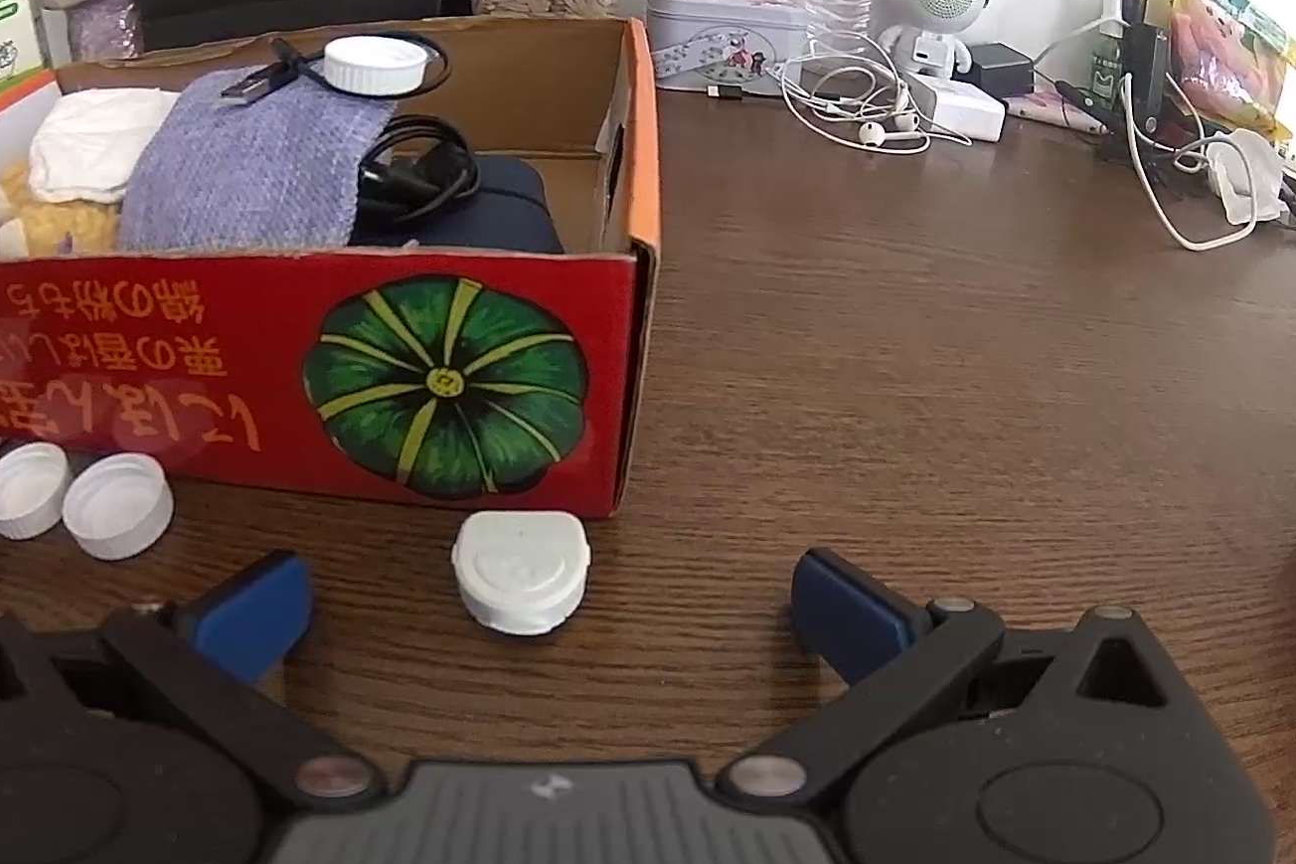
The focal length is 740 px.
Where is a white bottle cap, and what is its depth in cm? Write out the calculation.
Pixel: (522, 567)
Edge pixels: (455, 573), (586, 573)
Span in pixels = 586 - 455 = 131 px
True span: about 2.6 cm
Depth = focal length * true span / span in pixels = 740 * 2.6 / 131 = 14.7 cm
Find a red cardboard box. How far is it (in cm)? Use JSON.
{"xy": [455, 378], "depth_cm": 14.4}
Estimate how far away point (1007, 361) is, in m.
0.22
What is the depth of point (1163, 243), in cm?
31.4
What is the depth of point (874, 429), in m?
0.20
